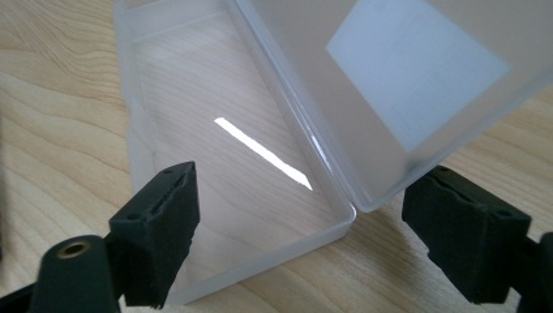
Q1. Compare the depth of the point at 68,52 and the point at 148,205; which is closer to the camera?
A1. The point at 148,205 is the nearer one.

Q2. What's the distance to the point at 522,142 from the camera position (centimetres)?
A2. 12.1 cm or so.

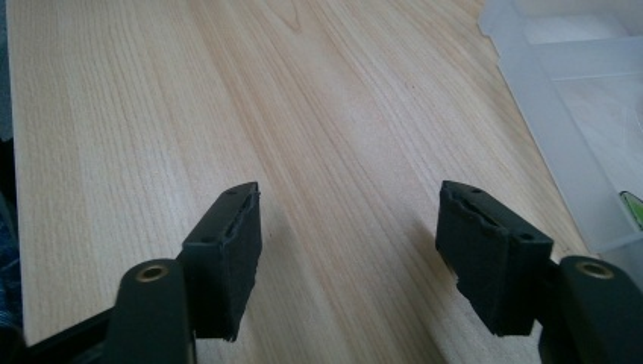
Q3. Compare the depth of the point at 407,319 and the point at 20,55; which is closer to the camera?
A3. The point at 407,319 is the nearer one.

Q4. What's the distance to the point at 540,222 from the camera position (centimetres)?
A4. 11.1 cm or so.

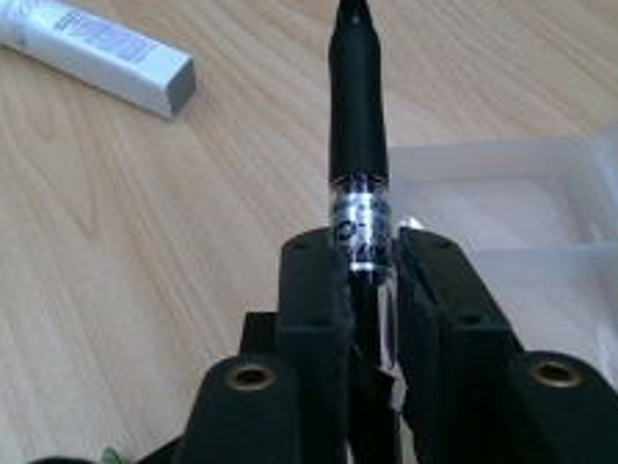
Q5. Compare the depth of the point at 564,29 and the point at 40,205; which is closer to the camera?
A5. The point at 40,205 is the nearer one.

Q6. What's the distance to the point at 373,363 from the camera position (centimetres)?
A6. 8.5 cm or so.

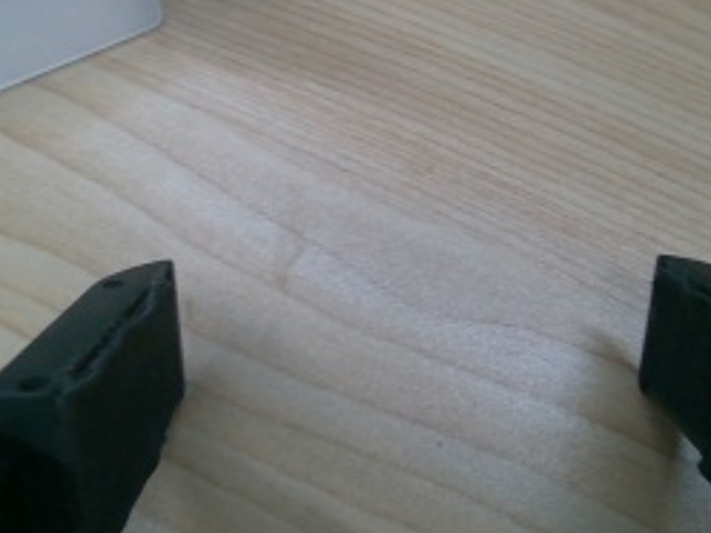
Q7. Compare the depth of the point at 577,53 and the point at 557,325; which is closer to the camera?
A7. The point at 557,325 is the nearer one.

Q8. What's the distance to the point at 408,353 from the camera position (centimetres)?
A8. 10.6 cm or so.

